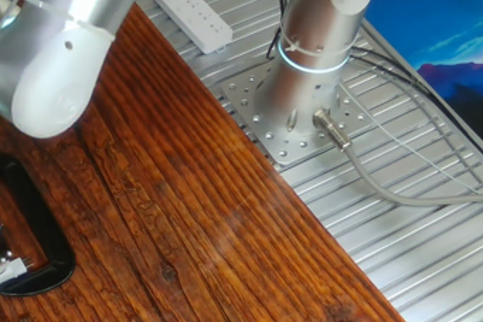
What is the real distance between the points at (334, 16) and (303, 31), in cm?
6.2
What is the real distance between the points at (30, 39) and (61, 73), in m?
0.04
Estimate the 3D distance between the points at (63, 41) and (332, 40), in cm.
58.6
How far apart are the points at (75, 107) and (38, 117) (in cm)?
4.6
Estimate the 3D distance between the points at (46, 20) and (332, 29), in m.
0.57
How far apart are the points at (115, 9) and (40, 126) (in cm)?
13.2
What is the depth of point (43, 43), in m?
0.60
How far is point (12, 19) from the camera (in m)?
0.63
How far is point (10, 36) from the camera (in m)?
0.62
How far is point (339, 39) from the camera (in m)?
1.04
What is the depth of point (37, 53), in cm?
60.5
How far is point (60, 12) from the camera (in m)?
0.60
